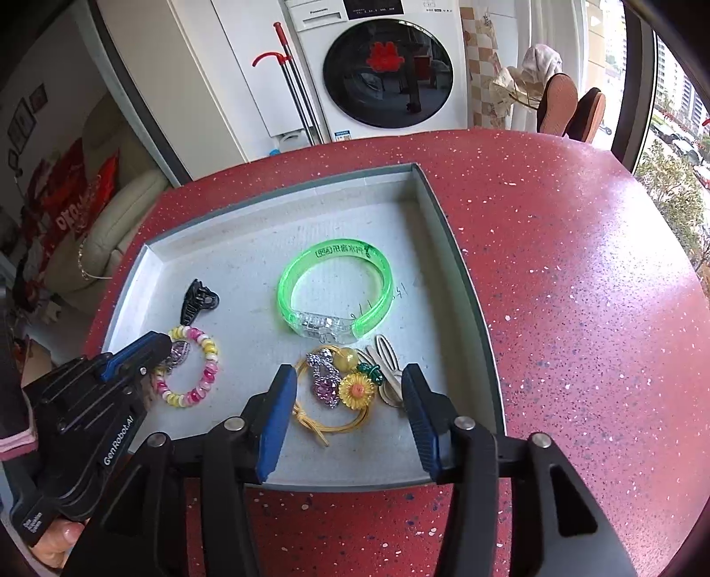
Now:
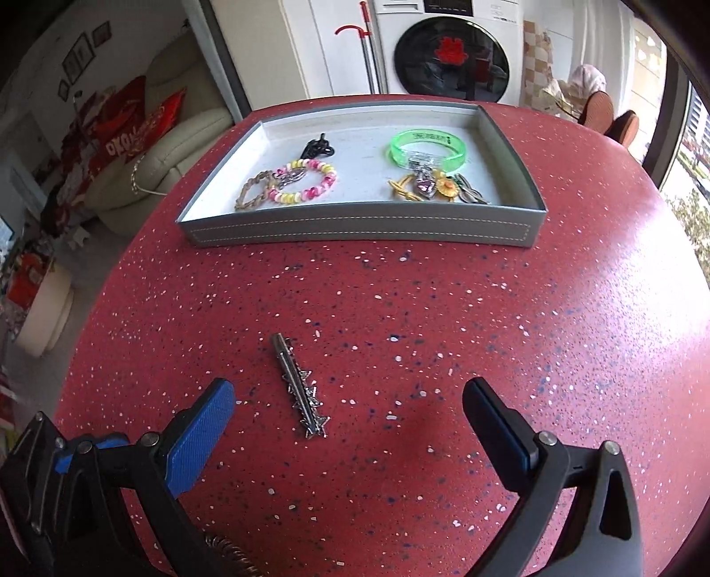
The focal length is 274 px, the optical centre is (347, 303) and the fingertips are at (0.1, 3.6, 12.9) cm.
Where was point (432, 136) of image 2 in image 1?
[344, 248]
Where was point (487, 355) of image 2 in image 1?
out of view
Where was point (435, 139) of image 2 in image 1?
[349, 251]
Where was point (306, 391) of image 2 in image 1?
out of view
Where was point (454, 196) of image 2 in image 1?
[367, 405]
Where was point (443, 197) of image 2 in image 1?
[351, 411]
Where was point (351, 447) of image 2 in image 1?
out of view
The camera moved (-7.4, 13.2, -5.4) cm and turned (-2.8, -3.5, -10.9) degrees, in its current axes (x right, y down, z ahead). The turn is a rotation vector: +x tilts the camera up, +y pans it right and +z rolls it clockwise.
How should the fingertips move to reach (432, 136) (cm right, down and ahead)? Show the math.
Match in image 1: (344, 248)
Lens distortion: too large to triangulate
Estimated depth ≈ 24.4 cm
Right of the camera ≈ 9.1 cm
Down from the camera ≈ -17.8 cm
From the fingertips = (right, down, depth) − fingertips = (9.1, -17.8, 24.4) − (0.1, 3.6, 12.9) = (9.0, -21.4, 11.5) cm
Would the fingertips close on that exact spot? no
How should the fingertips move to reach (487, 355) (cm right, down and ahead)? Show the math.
Match in image 1: out of view, so can't triangulate
Estimated depth ≈ 13.7 cm
Right of the camera ≈ 7.8 cm
Down from the camera ≈ 2.9 cm
From the fingertips = (right, down, depth) − fingertips = (7.8, 2.9, 13.7) − (0.1, 3.6, 12.9) = (7.7, -0.7, 0.8) cm
Would the fingertips close on that exact spot? no
